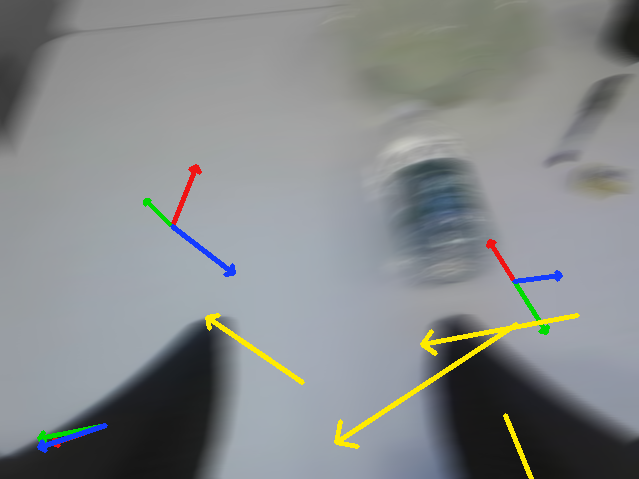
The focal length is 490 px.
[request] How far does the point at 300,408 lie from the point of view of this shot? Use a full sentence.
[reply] The image puts the point at 300,408 at a depth of 33.5 cm.
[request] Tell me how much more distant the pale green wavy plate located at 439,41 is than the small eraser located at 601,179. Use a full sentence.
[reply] Subtracting the depth of the small eraser located at 601,179 from that of the pale green wavy plate located at 439,41 gives 15.5 cm.
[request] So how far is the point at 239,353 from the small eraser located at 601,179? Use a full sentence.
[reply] The small eraser located at 601,179 lies at a distance from the point at 239,353 of about 34.1 cm.
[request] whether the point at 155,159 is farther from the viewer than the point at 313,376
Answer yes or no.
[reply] yes
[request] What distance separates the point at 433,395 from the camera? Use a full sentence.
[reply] The point at 433,395 has a depth from the camera of 33.6 cm.
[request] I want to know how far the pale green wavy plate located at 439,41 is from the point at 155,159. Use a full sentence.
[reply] distance from the pale green wavy plate located at 439,41 to the point at 155,159 is roughly 35.5 cm
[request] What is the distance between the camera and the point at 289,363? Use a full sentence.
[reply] The point at 289,363 lies at roughly 35.5 cm from the camera.
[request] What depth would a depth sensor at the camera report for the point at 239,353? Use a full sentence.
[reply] The point at 239,353 lies at roughly 36.1 cm from the camera.
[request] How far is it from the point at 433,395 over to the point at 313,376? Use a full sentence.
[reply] Measured in 3D, the distance from the point at 433,395 to the point at 313,376 is 8.4 cm.
